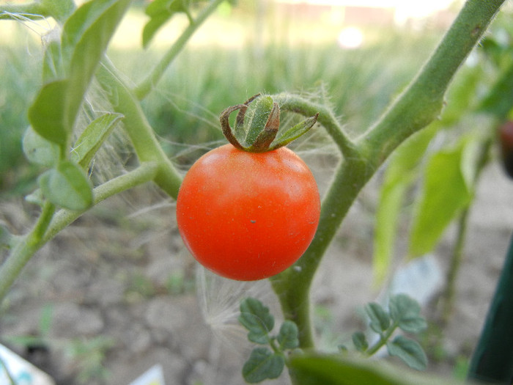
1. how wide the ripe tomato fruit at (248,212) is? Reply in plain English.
Close to 2.5 cm.
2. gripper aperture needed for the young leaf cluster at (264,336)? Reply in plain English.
Somewhere near 1.0 cm.
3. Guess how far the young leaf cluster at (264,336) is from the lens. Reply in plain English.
13.1 cm.
